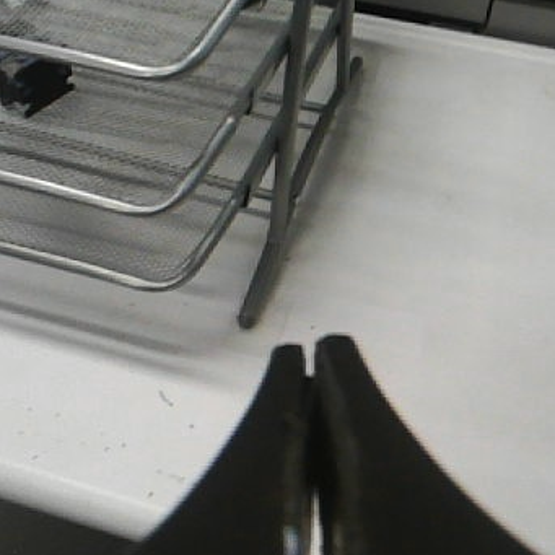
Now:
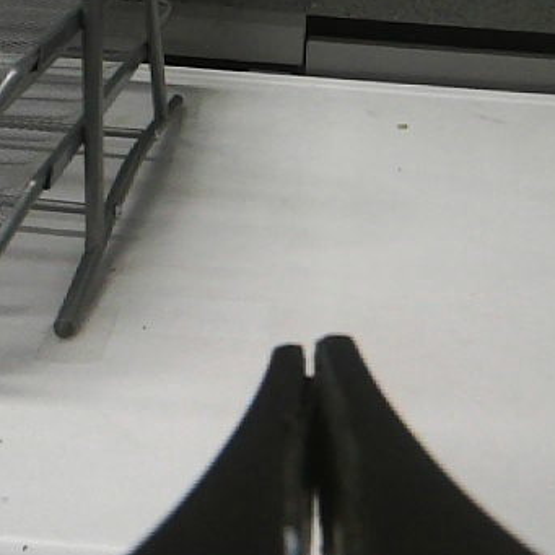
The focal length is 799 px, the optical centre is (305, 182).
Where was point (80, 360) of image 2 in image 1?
[257, 353]
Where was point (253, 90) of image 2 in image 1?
[430, 51]
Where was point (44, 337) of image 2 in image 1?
[229, 325]
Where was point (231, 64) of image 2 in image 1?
[412, 15]
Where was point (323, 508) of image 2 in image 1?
on the gripper
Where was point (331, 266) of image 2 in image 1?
[488, 281]
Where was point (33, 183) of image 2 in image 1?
[232, 203]
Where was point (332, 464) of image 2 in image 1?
on the gripper
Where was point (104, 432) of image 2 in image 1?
hidden
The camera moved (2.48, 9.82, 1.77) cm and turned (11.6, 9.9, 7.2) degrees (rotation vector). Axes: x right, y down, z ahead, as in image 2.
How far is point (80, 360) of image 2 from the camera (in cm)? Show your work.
Match in image 1: (257, 353)
Lens distortion: small
Corrected for the turn = (257, 353) rotated by (-11.6, -9.9, -7.2) degrees = (142, 553)
Shift in y = 553 - 360 = 193 px
Pixels from centre = 553 - 182 = 371 px
Depth = (focal length * move down - pixels from centre * move ahead) / shift = (799 * 9.82 - 371 * 1.77) / 193 = (7846.18 - 656.67) / 193 = 7189.51 / 193 = 37.3 cm
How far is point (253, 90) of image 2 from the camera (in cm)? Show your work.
Match in image 1: (430, 51)
Lens distortion: small
Corrected for the turn = (430, 51) rotated by (-11.6, -9.9, -7.2) degrees = (283, 209)
Shift in y = 209 - 90 = 119 px
Pixels from centre = 209 - 182 = 27 px
Depth = (focal length * move down - pixels from centre * move ahead) / shift = (799 * 9.82 - 27 * 1.77) / 119 = (7846.18 - 47.79) / 119 = 7798.39 / 119 = 65.5 cm
